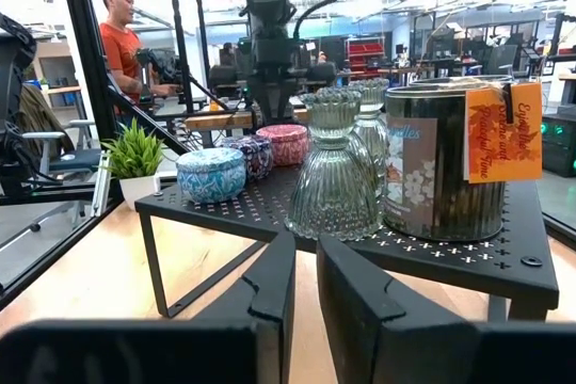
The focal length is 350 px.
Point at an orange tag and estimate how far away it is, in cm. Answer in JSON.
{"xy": [501, 133], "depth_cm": 18.0}
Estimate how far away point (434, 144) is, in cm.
19.5
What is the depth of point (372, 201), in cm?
24.1
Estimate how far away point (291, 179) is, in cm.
35.1
